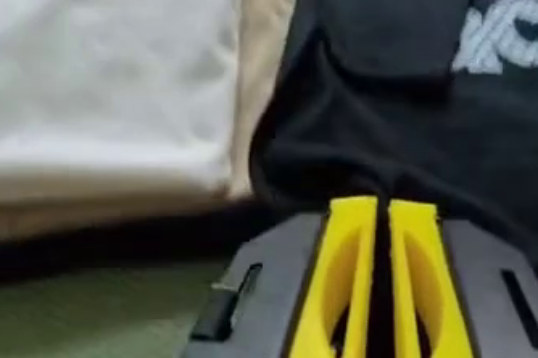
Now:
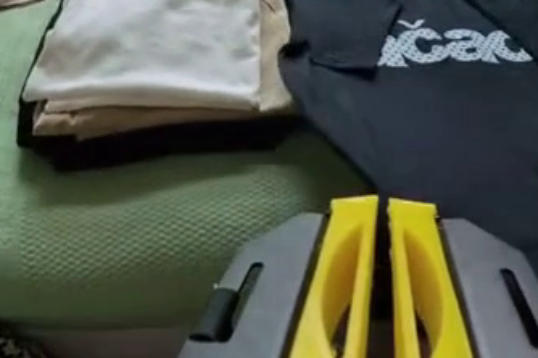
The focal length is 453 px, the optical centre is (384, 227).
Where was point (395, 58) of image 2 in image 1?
[482, 55]
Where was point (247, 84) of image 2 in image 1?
[206, 141]
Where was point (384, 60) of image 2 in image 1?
[463, 60]
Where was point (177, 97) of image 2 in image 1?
[72, 181]
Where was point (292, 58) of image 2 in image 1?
[299, 73]
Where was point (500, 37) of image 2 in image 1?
out of view
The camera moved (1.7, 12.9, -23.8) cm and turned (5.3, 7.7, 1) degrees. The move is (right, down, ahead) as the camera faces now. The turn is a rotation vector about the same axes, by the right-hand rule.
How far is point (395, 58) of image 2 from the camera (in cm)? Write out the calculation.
Match in image 1: (482, 55)
Lens distortion: too large to triangulate
Depth by eye ≈ 60.1 cm
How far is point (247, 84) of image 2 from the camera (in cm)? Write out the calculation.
Match in image 1: (206, 141)
Lens distortion: too large to triangulate
Depth by eye ≈ 46.8 cm
